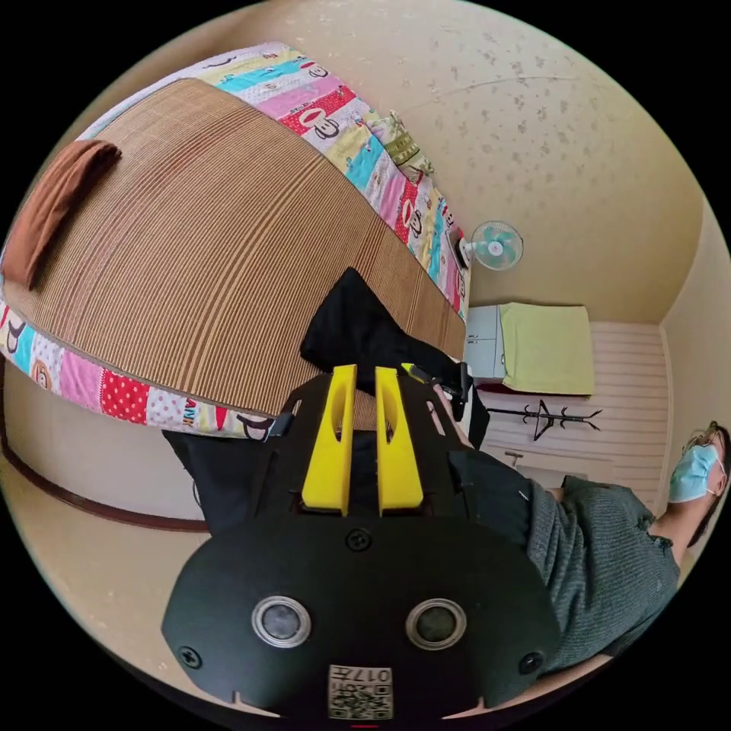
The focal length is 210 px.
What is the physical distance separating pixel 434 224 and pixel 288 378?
1.177m

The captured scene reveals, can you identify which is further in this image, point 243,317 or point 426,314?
point 426,314

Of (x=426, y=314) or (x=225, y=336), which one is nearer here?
(x=225, y=336)

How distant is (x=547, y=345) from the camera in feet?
5.240

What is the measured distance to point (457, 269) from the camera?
1230mm

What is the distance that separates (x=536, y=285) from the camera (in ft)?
4.984

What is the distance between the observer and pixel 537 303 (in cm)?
171.6

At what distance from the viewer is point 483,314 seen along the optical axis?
2.012 m

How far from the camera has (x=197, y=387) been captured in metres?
0.319

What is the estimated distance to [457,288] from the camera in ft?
3.969

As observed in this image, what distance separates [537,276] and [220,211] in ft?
7.136

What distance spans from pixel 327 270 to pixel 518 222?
59.40 inches

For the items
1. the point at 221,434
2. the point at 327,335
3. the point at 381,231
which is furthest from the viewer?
the point at 381,231

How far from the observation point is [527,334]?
1.724 meters

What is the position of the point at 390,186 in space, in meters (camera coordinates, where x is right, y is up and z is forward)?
(0.102, 0.834, 0.739)

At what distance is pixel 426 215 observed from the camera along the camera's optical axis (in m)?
0.966

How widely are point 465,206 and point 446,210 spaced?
147 mm

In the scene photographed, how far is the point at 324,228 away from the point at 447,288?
0.823 metres

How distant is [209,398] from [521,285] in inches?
91.08

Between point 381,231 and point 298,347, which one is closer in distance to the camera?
point 298,347

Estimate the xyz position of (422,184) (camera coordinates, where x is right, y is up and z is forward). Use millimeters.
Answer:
(319, 1100, 939)

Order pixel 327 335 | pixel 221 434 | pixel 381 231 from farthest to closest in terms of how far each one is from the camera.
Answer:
pixel 381 231 > pixel 327 335 > pixel 221 434

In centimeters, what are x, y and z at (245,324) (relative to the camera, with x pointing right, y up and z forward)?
(-24.3, 9.8, 38.5)
